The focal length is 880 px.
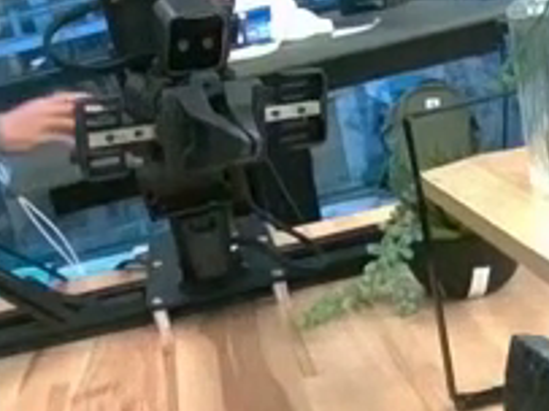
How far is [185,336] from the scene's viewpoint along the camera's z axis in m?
0.73

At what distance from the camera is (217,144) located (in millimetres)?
583

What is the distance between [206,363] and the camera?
671mm

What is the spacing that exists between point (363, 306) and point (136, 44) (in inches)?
10.91

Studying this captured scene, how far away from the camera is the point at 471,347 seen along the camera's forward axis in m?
0.61

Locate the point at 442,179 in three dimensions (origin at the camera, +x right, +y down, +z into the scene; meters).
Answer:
(0.088, -0.014, 0.481)

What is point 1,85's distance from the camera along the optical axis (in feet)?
11.90

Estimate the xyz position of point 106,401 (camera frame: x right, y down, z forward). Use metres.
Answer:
(-0.126, 0.146, 0.641)

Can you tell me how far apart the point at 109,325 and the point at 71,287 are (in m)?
0.15

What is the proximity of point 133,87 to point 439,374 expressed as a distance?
0.30 metres

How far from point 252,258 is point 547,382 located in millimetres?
712

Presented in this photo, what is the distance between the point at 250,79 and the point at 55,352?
311 mm

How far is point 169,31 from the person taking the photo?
23.88 inches

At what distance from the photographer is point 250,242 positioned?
2.686ft

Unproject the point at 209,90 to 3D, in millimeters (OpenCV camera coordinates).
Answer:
(-47, -80, 608)

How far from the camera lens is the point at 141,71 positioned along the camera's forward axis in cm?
67.1

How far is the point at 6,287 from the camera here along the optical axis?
0.76 metres
